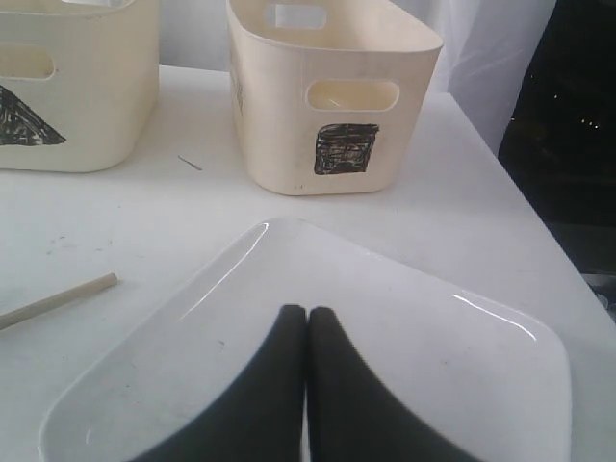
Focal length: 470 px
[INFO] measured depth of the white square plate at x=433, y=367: 0.308 metres
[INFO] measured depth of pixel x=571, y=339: 0.342 metres
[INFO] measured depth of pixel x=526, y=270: 0.400 metres
